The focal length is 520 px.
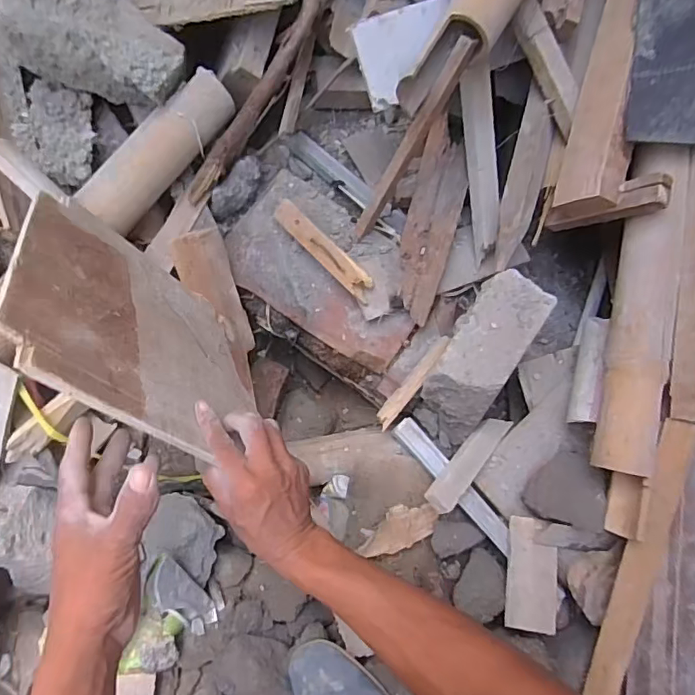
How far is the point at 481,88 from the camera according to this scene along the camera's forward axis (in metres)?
0.65

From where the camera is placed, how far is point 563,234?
2.790 ft

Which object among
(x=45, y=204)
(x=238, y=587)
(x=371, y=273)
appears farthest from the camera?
(x=371, y=273)

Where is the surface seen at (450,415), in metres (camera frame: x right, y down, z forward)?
(0.127, 0.088, 0.662)

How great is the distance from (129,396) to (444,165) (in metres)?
0.51

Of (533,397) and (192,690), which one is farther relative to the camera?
(533,397)

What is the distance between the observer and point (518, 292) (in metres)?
0.61

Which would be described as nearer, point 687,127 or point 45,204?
point 45,204

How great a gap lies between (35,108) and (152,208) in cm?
22.1

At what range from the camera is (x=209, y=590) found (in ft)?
1.97

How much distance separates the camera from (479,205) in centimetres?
68.8

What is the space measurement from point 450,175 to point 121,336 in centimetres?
47.3

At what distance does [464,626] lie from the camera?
0.39 meters

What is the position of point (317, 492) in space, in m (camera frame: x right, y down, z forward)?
(-0.041, 0.185, 0.645)

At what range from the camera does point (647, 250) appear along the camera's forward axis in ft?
1.93

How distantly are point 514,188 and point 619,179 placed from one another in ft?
0.37

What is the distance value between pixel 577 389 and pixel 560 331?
17.7 centimetres

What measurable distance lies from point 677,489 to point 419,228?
422 millimetres

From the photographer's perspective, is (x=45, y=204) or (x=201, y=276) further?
(x=201, y=276)

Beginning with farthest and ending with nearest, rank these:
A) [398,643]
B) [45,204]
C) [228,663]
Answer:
[228,663]
[45,204]
[398,643]

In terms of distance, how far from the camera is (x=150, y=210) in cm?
65.8

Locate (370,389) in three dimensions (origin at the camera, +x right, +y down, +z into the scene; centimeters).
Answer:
(2.8, 5.7, 68.7)

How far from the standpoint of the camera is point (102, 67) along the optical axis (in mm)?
614
